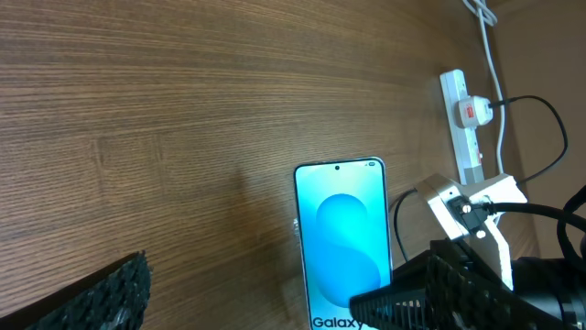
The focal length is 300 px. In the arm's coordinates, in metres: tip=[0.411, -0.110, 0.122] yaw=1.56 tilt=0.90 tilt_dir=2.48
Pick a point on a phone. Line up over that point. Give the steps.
Phone: at (341, 187)
Where the gripper would land: (169, 248)
Offset right in the image ≈ 0.083 m
Offset up in the image ≈ 0.041 m
Image right, in the arm's axes = (cos(yaw), sin(yaw)) = (cos(1.56), sin(1.56)) = (0.011, 1.000)
Image up, in the arm's axes = (-sin(yaw), cos(yaw)) = (-1.000, 0.011)
Move = offset right · image right + offset up · image up = 0.083 · (0.011, 1.000) + 0.041 · (-1.000, 0.011) = (-0.040, 0.083) m
Goal = tip + move = (0.411, -0.110) + (-0.040, 0.083) = (0.371, -0.027) m
Length of the move = √((-0.040)² + 0.083²) = 0.092 m
Lined up already (within 0.02 m)? 0.092 ≥ 0.02, so no
